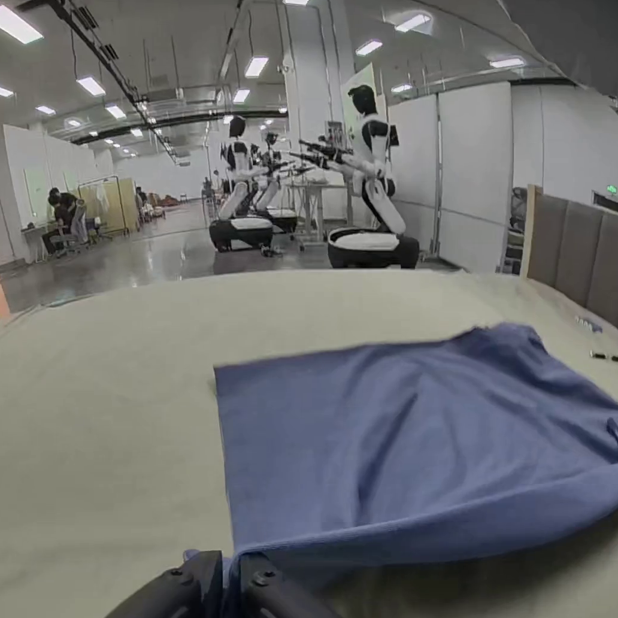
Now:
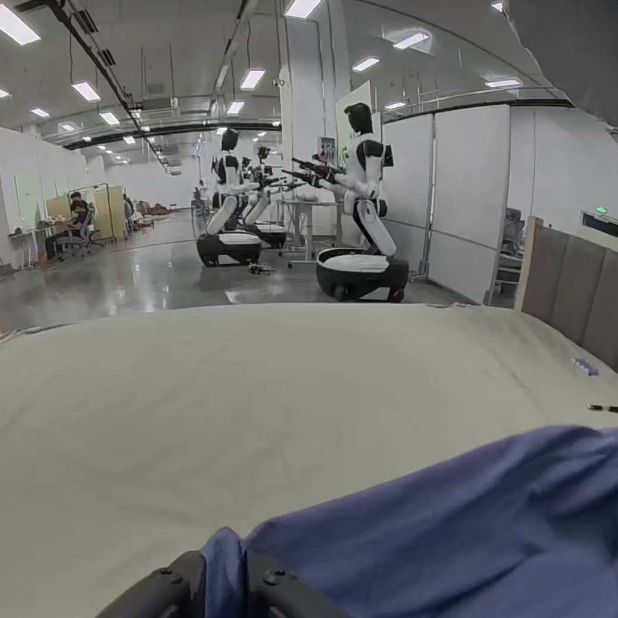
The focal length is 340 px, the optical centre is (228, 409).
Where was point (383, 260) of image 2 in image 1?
[393, 238]
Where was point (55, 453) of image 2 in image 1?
[79, 394]
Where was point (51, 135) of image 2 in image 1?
[58, 131]
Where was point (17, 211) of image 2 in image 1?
[29, 207]
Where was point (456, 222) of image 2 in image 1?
[463, 200]
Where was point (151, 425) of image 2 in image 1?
[169, 367]
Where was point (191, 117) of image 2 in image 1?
[197, 107]
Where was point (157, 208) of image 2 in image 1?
[167, 200]
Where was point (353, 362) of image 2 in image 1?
[359, 314]
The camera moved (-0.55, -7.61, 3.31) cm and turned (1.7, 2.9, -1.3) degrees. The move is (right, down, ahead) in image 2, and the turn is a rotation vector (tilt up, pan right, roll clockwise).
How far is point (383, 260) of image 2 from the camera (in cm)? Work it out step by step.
Same point in image 1: (393, 238)
Lens distortion: too large to triangulate
Depth by eye ≈ 225.2 cm
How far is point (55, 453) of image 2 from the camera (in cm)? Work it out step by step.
Same point in image 1: (79, 394)
Lens distortion: too large to triangulate
Depth by eye ≈ 44.4 cm
